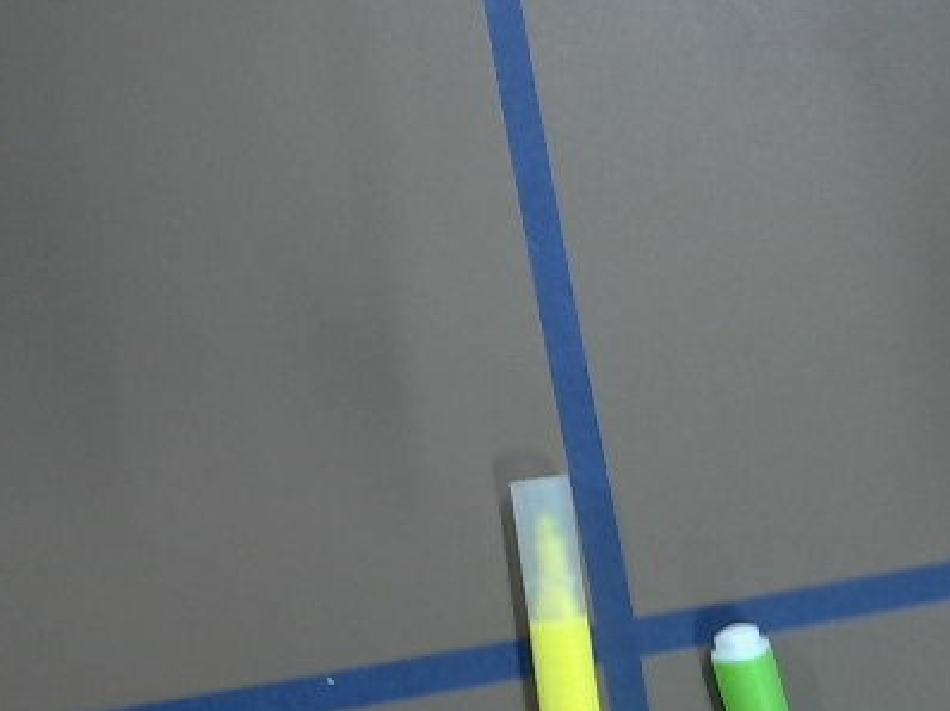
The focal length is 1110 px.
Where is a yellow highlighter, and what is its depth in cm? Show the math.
Position in the image: (540, 499)
Edges: (538, 697), (597, 689)
Apparent size = √((597 − 538)² + (697 − 689)²) = 60 px
Physical size ≈ 1.5 cm
Distance from the camera = focal length × physical size / apparent size = 1110 × 1.5 / 60 = 27.8 cm
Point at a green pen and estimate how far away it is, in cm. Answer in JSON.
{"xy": [748, 678], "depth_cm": 28.0}
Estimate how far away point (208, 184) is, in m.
0.295
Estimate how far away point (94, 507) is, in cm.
28.5
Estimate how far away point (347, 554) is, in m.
0.288
